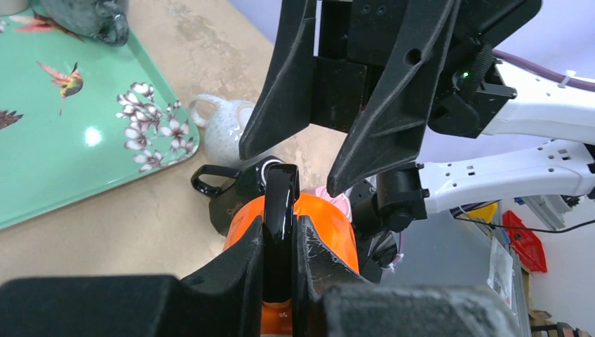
Along the viewing direction, how far away is the point at x=172, y=134 in cm? No need to be exact.
41 centimetres

distance camera the point at x=471, y=69
[cm] No need to be exact.
25 centimetres

Please determine whether the point at x=455, y=254 is closer to the camera than the point at x=537, y=318. (Y/N)
Y

I want to know how far the point at x=360, y=22 is from the camera. [cm] No need to be exact.
18 centimetres

how far is the point at x=360, y=22 from the point at x=433, y=262 in real life
[cm] No need to be exact.
57 centimetres

What's the depth of the point at x=433, y=262 in this frame in cm? No need to be exact.
62 centimetres

Say the depth of the point at x=371, y=189. [cm] No need to be exact.
60 centimetres

